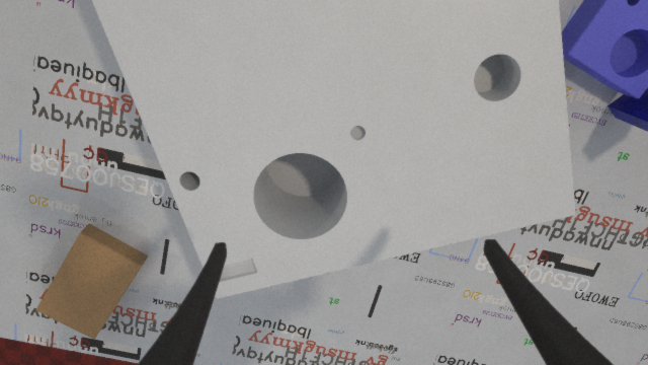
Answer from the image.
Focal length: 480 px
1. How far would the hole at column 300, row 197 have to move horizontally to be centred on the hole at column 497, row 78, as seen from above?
11 cm
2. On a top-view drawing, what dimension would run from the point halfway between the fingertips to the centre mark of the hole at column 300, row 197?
3 cm
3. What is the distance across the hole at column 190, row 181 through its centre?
1 cm
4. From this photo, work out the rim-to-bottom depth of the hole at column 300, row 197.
6 cm
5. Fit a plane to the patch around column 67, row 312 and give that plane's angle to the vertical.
90 degrees
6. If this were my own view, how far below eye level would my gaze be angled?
68 degrees
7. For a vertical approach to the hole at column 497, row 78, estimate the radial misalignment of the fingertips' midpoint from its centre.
8 cm
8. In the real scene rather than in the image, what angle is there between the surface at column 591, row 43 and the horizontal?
0 degrees
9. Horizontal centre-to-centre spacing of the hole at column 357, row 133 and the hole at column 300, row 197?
4 cm
